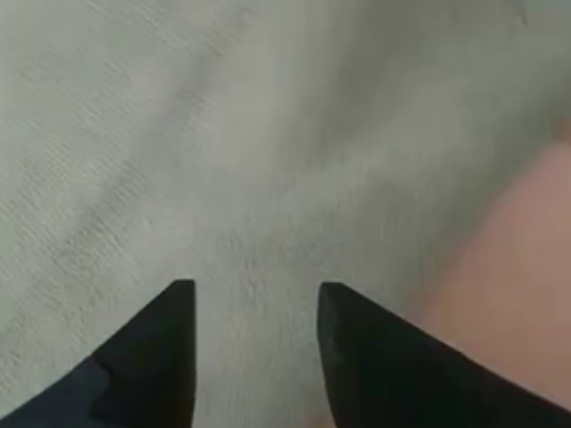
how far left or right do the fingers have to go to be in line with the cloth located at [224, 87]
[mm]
8 millimetres to the left
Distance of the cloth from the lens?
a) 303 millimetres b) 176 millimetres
b
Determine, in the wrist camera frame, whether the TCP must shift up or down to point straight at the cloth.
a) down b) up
b
